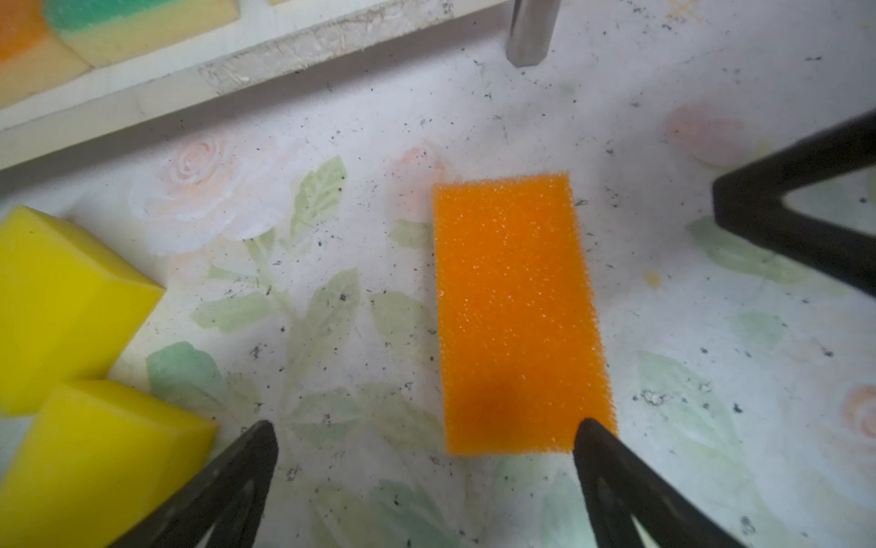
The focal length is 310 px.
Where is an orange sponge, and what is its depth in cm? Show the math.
Pixel: (524, 377)
Opposite edges: (439, 320), (594, 310)
Apparent span = √((594 − 439)² + (320 − 310)²) = 155 px
True span ≈ 6.8 cm
Depth = focal length × true span ÷ apparent span = 310 × 6.8 ÷ 155 = 13.6 cm
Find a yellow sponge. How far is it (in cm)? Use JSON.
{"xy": [111, 450], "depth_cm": 13.4}
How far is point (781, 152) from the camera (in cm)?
7.7
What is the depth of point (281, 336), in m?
0.163
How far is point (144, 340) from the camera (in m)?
0.171
